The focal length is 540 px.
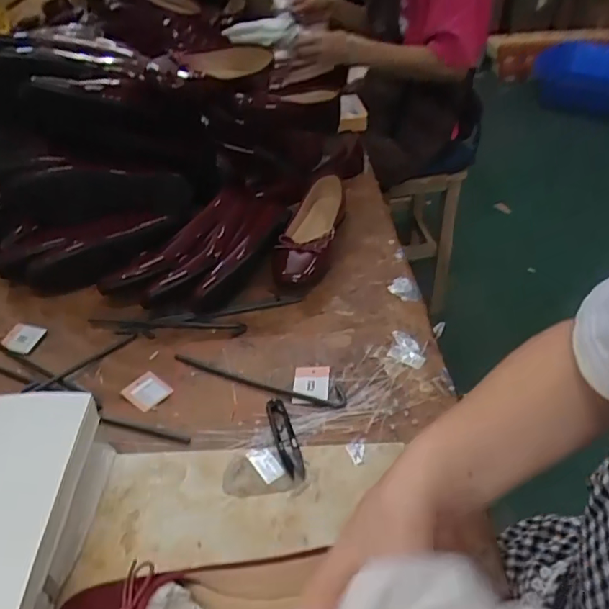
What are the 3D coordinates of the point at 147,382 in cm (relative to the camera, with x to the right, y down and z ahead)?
(-17.5, 8.7, 59.9)

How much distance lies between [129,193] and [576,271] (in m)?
1.995

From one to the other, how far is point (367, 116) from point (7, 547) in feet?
3.107

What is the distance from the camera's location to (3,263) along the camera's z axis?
0.716 meters

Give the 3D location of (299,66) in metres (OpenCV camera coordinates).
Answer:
(-0.010, -0.499, 1.130)

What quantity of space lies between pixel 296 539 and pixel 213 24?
4.244 ft

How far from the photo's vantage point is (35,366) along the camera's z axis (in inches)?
25.05

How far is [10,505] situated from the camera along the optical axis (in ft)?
1.385

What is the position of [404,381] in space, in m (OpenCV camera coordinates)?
(0.109, 0.084, 0.582)

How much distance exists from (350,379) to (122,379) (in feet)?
0.860

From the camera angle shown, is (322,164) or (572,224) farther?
(572,224)

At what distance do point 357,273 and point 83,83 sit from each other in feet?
1.359

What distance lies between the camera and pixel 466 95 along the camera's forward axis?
1.319 meters

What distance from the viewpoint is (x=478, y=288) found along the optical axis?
82.20 inches

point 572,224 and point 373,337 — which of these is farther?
point 572,224

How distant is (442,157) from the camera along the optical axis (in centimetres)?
133.7

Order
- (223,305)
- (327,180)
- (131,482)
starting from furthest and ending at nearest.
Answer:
(327,180) → (223,305) → (131,482)

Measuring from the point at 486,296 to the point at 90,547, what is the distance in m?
1.910

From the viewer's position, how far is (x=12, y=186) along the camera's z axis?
28.26 inches

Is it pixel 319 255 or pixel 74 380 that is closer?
pixel 74 380

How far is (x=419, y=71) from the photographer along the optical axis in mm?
1026

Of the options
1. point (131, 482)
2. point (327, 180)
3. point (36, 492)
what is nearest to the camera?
point (36, 492)

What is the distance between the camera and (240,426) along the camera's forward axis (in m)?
0.552
